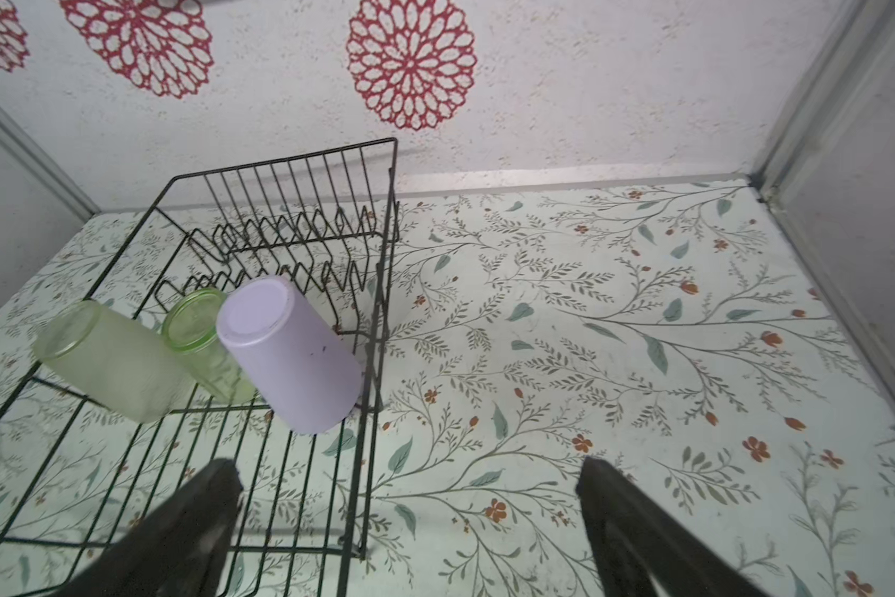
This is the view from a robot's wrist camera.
A lid slides in horizontally and hides the frosted tumbler located at (93, 345) only after hiding the lilac tumbler located at (303, 368). From which side of the image does it enter: right or left? right
If the lilac tumbler located at (303, 368) were turned to face away from the frosted tumbler located at (93, 345), which way would it face in the image, left or right? right
